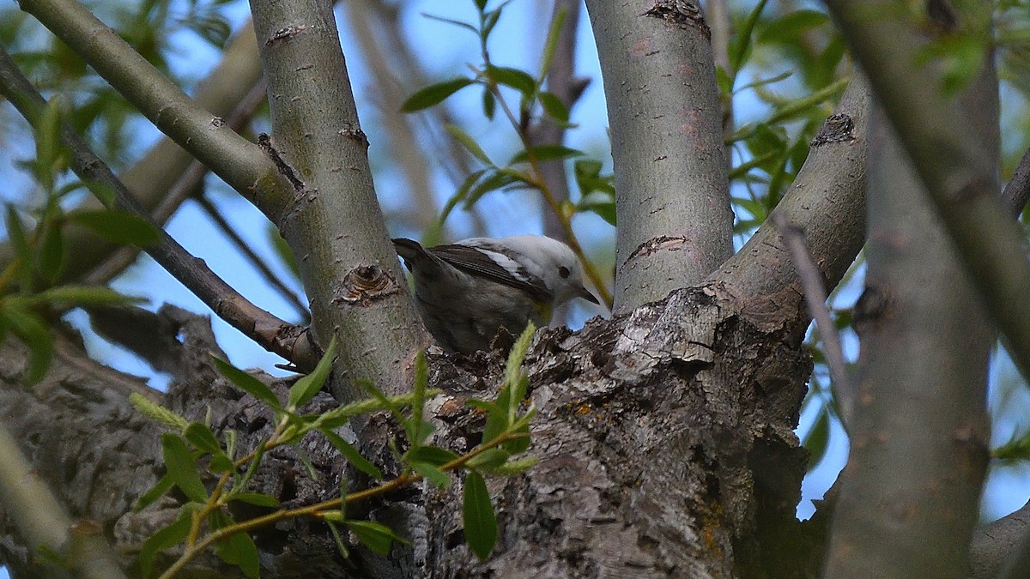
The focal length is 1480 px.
**Question:** What's the distance to the bare branch at pixel column 817, row 309 from the camera position? Answer in mm.
**Answer:** 660 millimetres.

**Question:** Whats the length of the thin twig at pixel column 325, row 503
Answer in mm.
**Answer:** 191 millimetres.

**Question:** How wide should I open the fingers to get around the thick tree branch at pixel column 814, row 213? Answer in mm.
**Answer:** 58 millimetres.

**Question:** How long is the leaf cluster at pixel column 293, row 426, measured along its longest visible side? Answer in mm.
**Answer:** 194 millimetres.

**Question:** Distance of the thin twig at pixel column 325, row 503 from the lens? Answer in mm.
**Answer:** 738 millimetres.

**Question:** Is the leaf cluster at pixel column 293, row 426 farther from the camera than the thick tree branch at pixel column 814, row 213, or is it the other way around?
**Answer:** The thick tree branch.

